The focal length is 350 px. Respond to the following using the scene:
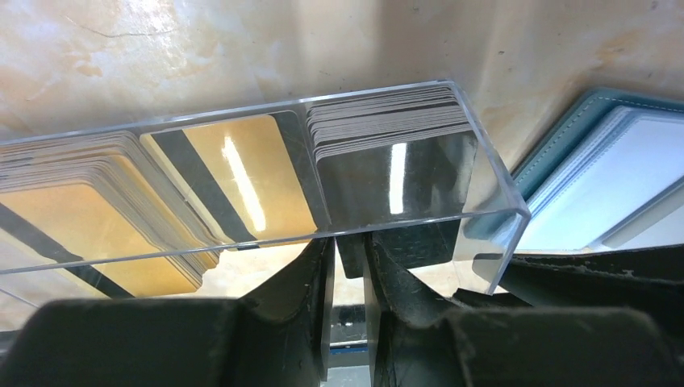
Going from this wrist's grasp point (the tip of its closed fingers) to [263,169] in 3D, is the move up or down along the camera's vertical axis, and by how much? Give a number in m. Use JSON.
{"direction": "up", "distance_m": 0.028}

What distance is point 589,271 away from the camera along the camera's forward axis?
0.325 ft

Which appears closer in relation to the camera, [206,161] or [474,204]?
[474,204]

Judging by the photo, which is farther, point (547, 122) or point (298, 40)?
point (547, 122)

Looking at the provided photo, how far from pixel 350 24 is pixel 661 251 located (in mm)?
109

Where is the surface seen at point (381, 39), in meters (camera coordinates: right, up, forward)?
(0.011, 0.051, 0.115)

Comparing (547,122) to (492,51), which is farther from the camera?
(547,122)

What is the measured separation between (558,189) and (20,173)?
22.3 centimetres

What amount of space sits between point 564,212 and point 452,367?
178 mm

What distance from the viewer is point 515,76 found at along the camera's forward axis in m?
0.130

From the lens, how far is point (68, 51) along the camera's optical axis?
0.112 m

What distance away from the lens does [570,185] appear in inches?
6.32

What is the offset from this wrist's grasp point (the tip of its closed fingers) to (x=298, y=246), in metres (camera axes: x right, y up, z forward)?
(-0.029, -0.012, 0.060)

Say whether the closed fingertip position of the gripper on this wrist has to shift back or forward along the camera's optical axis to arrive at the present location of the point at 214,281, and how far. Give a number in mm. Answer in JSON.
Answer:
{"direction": "forward", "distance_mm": 87}

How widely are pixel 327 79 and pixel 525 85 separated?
7.6 cm

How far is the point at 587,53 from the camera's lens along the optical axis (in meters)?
0.124

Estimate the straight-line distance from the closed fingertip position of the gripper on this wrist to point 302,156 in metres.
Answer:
0.042

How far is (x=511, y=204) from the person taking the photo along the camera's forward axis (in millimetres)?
95

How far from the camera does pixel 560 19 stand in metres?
0.114

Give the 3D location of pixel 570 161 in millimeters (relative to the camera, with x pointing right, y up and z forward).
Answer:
(98, 14, 152)

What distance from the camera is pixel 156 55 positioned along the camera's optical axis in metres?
0.114

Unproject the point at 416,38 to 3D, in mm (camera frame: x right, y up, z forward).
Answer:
(23, 52, 116)

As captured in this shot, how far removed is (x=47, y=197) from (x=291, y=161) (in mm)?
88

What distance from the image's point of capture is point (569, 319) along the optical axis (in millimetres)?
32

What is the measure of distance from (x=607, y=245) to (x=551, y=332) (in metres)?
0.225
